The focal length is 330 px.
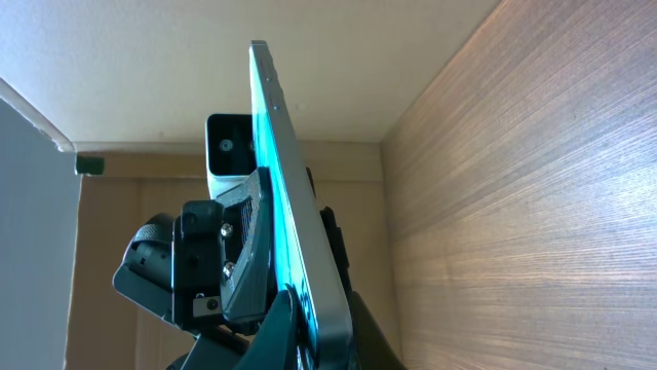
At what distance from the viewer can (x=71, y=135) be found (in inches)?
30.25

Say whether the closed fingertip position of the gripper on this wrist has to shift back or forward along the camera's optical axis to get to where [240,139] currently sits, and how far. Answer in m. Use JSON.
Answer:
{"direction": "forward", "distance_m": 0.123}

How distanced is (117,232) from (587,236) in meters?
0.897

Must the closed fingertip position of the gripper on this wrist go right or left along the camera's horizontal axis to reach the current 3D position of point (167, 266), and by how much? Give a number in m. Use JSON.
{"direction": "left", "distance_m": 0.117}

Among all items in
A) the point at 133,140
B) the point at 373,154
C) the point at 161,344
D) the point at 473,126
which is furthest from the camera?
the point at 373,154

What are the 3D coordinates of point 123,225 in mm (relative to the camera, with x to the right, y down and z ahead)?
(-488, 100, 801)

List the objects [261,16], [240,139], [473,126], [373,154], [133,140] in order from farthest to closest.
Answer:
[373,154] > [133,140] > [473,126] > [261,16] > [240,139]

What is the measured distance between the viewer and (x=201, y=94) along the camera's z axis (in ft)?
2.125

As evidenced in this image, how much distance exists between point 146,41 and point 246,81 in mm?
174

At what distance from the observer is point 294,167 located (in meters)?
0.104

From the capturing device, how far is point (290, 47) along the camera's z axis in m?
0.538

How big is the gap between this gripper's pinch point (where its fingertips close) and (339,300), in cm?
2.4

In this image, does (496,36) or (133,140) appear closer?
(496,36)

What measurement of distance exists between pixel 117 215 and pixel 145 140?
0.195 meters

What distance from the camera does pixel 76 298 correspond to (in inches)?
29.34

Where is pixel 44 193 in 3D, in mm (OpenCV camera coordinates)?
(-966, 33, 1135)

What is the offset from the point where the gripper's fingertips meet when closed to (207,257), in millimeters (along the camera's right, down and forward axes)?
(-62, 4, 81)

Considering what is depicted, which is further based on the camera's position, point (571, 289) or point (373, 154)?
point (373, 154)

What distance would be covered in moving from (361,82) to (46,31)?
499mm

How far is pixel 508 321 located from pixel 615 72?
0.328 m

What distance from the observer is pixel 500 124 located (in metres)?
0.475

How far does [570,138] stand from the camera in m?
0.366

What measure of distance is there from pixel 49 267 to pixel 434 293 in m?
1.211

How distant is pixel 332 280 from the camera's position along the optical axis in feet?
0.251

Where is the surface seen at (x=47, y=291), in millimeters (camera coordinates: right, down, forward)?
(-906, 350, 1076)

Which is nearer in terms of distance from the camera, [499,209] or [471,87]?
[499,209]

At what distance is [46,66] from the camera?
536 mm
